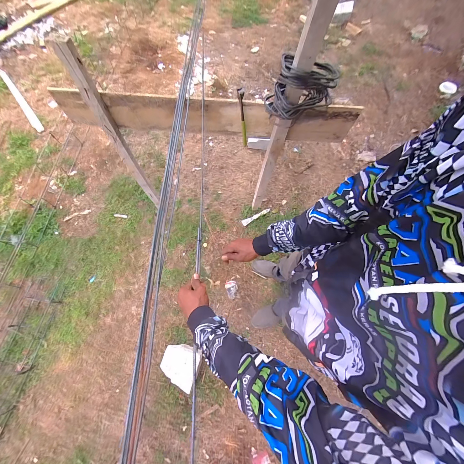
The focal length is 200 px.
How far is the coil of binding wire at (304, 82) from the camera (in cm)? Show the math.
Endpoints: (315, 62), (293, 119)
Real size ≈ 20.6 cm
Size in the image = sqrt((315 - 293)^2 + (119 - 62)^2) = 61 px
Distance = focal length * real size / size in the image = 200 * 20.6 / 61 = 67.5 cm
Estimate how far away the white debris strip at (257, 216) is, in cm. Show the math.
Endpoints: (242, 225), (269, 208)
Real size ≈ 23.8 cm
Size in the image = sqrt((269 - 242)^2 + (225 - 208)^2) = 32 px
Distance = focal length * real size / size in the image = 200 * 23.8 / 32 = 148.8 cm
